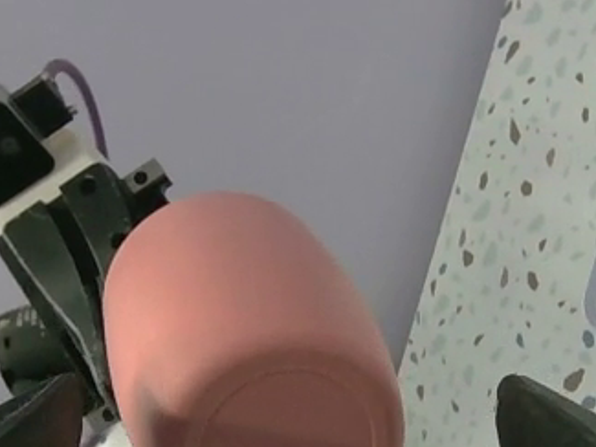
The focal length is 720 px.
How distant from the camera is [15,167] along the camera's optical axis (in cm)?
31.9

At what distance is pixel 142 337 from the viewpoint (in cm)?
16.2

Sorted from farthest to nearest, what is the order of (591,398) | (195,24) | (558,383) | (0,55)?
1. (195,24)
2. (0,55)
3. (558,383)
4. (591,398)

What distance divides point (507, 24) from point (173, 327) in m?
0.706

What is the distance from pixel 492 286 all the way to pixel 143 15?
1.418ft

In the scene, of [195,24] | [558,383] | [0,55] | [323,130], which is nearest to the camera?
[558,383]

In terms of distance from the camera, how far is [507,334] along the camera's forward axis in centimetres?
67.6

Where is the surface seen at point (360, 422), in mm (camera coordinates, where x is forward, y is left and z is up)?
(145, -13, -41)

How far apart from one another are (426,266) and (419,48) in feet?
0.824

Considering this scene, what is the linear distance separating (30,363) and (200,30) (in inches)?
18.12

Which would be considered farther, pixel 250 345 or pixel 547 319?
pixel 547 319

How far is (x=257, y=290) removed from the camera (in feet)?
0.514

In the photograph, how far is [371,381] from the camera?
145 mm

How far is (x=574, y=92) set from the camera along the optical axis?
2.143ft

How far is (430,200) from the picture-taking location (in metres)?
0.856

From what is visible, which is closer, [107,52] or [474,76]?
[107,52]

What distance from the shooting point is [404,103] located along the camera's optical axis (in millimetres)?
820

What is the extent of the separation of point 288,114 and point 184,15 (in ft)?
0.477

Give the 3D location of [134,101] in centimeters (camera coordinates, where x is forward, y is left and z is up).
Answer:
(74.0, 16.4, 12.1)

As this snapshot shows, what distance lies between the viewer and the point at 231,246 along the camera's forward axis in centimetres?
17.8

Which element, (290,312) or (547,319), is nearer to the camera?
(290,312)

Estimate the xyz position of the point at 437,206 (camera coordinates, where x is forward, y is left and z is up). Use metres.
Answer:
(0.859, -0.164, 0.019)

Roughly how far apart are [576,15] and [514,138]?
0.402ft
